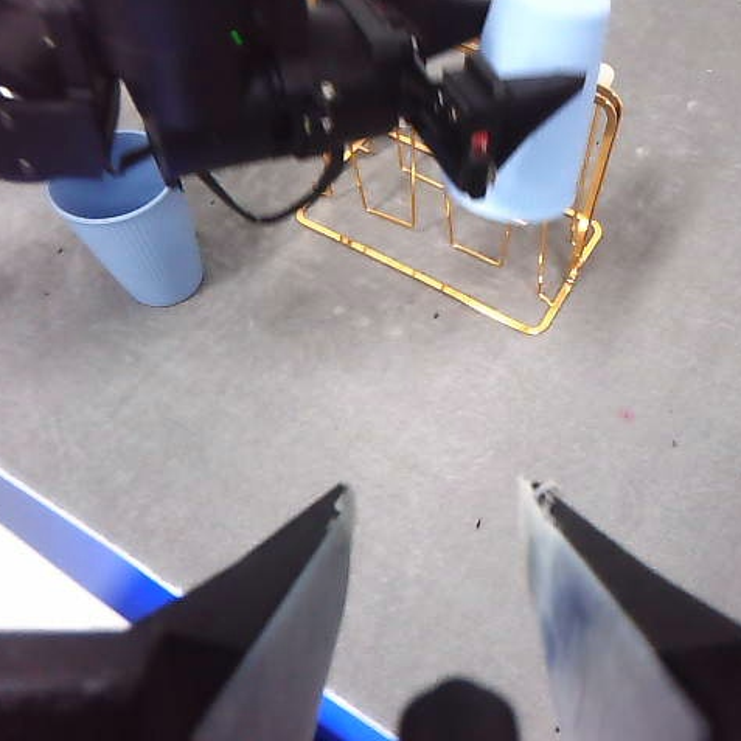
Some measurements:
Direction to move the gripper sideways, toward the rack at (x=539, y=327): right.
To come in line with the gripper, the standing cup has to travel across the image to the right.
